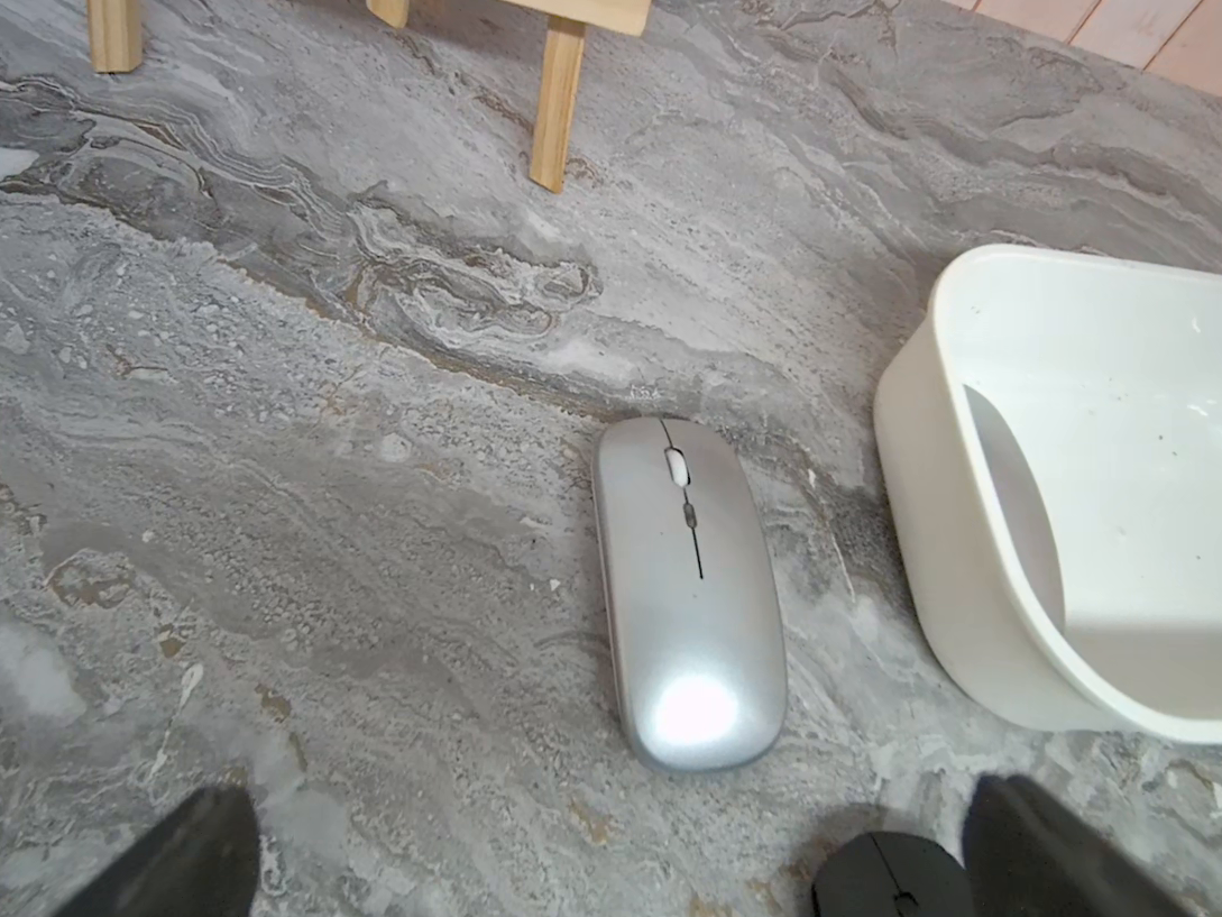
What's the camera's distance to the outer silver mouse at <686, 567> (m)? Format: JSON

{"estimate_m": 0.235}

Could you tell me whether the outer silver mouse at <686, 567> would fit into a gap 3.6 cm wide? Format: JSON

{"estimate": false}

